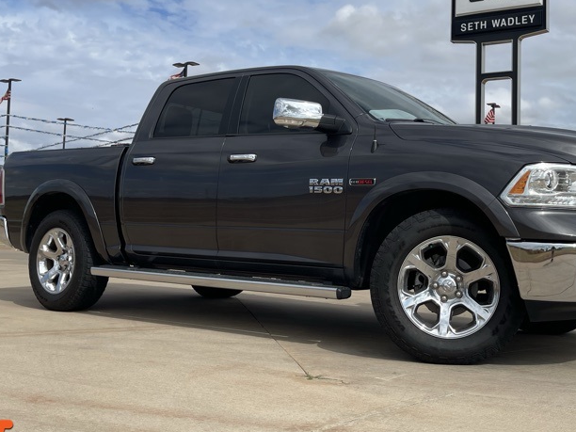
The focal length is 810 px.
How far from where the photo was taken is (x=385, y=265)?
16.4ft

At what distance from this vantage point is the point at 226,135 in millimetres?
6290

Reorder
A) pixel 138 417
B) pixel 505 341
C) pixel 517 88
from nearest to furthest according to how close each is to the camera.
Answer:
pixel 138 417, pixel 505 341, pixel 517 88

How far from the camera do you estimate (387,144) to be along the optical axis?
523 centimetres

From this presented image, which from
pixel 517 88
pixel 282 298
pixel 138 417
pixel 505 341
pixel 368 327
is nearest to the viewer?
pixel 138 417

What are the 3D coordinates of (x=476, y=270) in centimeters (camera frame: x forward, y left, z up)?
(477, -111, -32)

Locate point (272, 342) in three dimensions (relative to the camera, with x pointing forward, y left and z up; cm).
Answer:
(566, 10, -86)

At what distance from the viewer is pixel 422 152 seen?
504 centimetres

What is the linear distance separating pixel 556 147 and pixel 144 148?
3.48 metres

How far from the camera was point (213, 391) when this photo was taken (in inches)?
159

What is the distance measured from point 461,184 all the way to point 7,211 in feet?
15.6

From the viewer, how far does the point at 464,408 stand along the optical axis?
146 inches

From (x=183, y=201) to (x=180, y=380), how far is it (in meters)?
2.28

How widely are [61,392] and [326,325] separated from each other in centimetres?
310

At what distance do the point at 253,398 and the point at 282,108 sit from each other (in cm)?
196

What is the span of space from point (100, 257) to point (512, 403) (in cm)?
421

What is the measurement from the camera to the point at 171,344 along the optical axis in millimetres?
5480

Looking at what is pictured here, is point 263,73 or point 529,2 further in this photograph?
point 529,2

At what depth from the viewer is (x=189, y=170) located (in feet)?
20.7

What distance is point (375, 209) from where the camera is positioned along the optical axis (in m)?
5.18

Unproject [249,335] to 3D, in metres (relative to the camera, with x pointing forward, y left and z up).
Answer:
(5.96, 0.27, -0.85)

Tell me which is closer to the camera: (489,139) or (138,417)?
(138,417)

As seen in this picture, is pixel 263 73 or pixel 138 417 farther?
pixel 263 73
